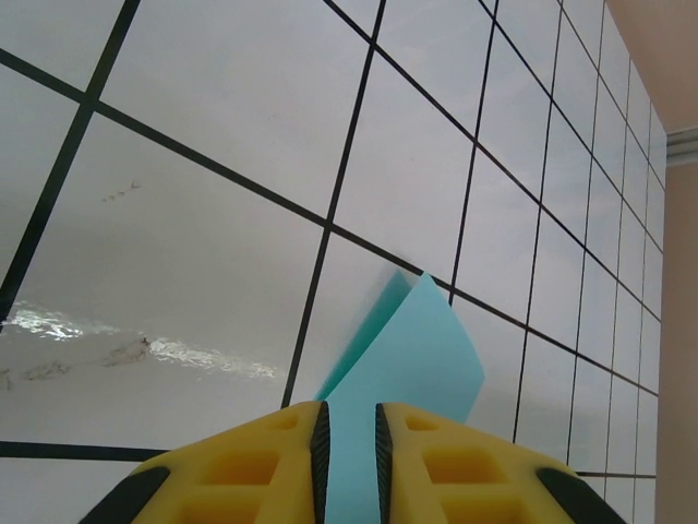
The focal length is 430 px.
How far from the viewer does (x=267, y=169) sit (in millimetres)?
173

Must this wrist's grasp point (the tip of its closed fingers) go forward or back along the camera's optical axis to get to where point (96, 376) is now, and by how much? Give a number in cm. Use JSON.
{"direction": "forward", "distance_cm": 3.5}

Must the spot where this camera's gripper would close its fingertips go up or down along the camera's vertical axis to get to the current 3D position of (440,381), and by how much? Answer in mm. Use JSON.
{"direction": "down", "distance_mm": 32}

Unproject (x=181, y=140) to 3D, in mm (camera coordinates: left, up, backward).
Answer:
(58, 43, -150)

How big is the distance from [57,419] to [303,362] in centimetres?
8.8

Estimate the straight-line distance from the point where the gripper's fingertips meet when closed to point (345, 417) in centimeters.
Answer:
10.7

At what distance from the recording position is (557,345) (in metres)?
0.355

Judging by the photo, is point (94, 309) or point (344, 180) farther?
point (344, 180)

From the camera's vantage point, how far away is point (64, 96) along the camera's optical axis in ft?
0.415

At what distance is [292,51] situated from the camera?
184mm

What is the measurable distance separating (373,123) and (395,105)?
2.2 centimetres

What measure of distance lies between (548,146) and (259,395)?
31.6 centimetres

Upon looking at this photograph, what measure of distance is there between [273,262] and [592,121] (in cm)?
41.3

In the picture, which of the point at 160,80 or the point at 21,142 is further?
the point at 160,80

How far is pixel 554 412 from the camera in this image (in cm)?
34.6

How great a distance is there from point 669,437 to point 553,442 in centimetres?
36.4

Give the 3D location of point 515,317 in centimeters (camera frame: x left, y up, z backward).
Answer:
(-12.0, -3.8, -30.7)

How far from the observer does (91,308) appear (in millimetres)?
129

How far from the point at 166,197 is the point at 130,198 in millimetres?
12

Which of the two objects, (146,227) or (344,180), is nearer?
(146,227)

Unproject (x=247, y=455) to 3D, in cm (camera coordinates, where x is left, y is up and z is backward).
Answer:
(1.7, -3.2, -7.1)

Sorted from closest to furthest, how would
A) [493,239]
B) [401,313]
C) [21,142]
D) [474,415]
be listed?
[21,142] < [401,313] < [474,415] < [493,239]

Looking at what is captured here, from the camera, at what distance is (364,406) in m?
0.204

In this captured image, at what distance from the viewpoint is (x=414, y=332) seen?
0.230 meters

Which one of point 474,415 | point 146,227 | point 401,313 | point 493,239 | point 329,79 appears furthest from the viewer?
point 493,239

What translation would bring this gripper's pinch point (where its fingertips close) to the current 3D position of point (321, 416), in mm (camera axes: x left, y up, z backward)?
(6, 5, 11)

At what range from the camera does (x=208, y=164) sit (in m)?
0.156
